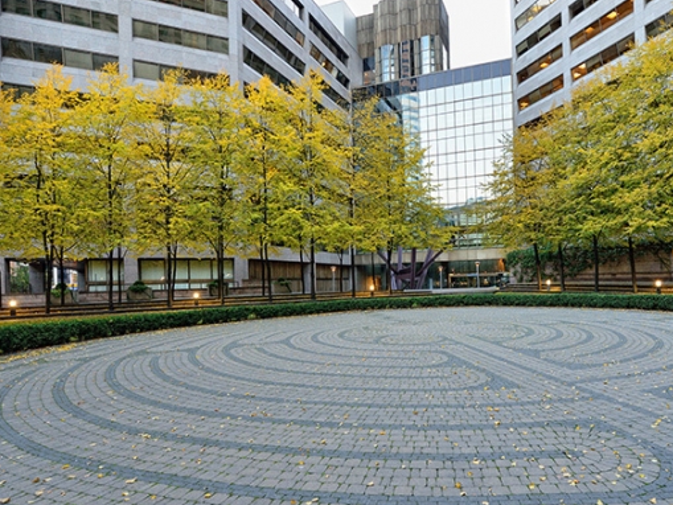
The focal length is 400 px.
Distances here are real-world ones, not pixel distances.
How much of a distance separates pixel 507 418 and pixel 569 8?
48.8 m

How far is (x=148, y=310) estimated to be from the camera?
24373mm

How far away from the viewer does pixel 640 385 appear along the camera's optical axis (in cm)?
676

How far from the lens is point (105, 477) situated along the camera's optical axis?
16.8 feet

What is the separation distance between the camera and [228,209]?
2282cm

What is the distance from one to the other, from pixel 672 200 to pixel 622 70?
972 cm

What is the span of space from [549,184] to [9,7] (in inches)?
1611

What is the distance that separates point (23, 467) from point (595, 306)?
24.2 m

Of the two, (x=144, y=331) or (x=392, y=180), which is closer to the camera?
(x=144, y=331)

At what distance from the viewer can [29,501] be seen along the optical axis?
185 inches

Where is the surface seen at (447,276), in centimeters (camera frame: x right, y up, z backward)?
(1686, -374, -5727)

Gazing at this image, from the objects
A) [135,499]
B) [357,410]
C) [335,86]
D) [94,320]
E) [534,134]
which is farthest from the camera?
[335,86]

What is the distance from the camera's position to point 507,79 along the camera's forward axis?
54335 millimetres

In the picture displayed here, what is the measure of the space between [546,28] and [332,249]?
37994 mm

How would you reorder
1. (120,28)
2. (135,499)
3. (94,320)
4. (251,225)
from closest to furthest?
(135,499)
(94,320)
(251,225)
(120,28)

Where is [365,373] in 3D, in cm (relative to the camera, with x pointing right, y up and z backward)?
(78, -288, -933)

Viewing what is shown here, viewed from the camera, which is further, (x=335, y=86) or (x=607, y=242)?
(x=335, y=86)

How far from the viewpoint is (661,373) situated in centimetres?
738

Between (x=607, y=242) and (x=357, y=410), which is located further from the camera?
(x=607, y=242)

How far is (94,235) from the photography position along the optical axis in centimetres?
2215

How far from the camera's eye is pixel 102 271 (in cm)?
3569

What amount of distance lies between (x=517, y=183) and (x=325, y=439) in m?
25.5

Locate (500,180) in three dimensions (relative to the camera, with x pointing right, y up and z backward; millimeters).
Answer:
(11783, 5032, -27221)
